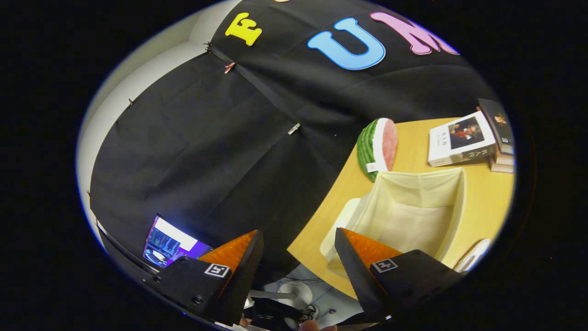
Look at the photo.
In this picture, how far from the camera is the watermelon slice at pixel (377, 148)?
Approximately 45 centimeters.
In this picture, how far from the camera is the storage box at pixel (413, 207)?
Approximately 29 centimeters.
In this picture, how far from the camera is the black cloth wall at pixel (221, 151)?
Approximately 86 centimeters.
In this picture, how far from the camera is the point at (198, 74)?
Approximately 72 centimeters.
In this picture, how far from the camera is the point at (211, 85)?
Approximately 79 centimeters.
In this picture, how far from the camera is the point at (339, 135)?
Approximately 95 centimeters.
